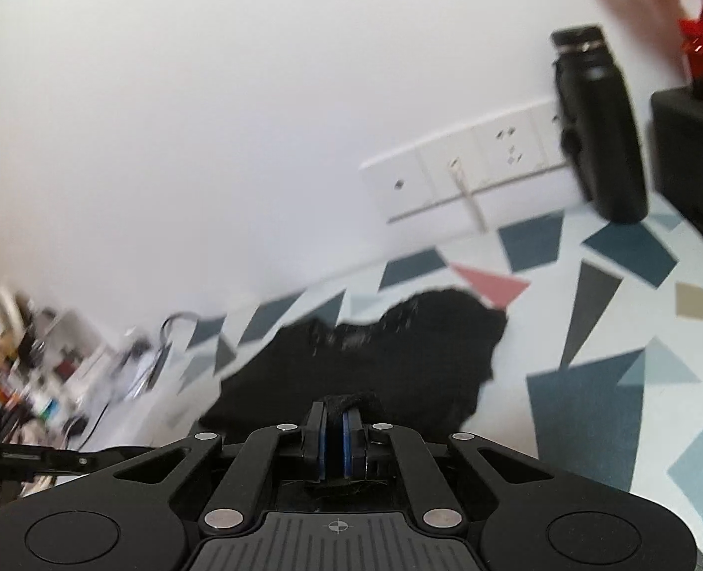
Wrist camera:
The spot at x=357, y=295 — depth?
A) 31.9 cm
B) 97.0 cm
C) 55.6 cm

C)

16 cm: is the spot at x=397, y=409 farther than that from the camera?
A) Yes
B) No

A)

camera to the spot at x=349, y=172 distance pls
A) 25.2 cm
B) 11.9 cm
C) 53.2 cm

C)

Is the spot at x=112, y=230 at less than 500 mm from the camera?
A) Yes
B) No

B)

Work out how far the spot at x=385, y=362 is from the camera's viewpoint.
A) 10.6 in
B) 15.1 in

B)

